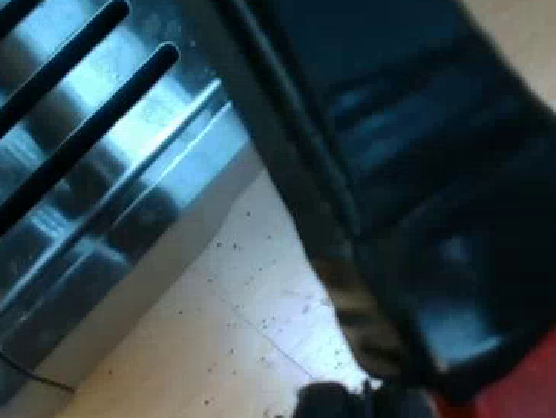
Estimate depth: pixel column 117, row 414.
a) 6 centimetres
b) 55 centimetres
c) 13 centimetres
d) 27 centimetres
d
Estimate depth: pixel column 11, row 398.
a) 40 centimetres
b) 12 centimetres
c) 22 centimetres
c
Estimate depth: pixel column 218, row 152.
a) 50 centimetres
b) 23 centimetres
b
Estimate depth: pixel column 42, row 71.
a) 65 centimetres
b) 38 centimetres
c) 13 centimetres
d) 22 centimetres
d
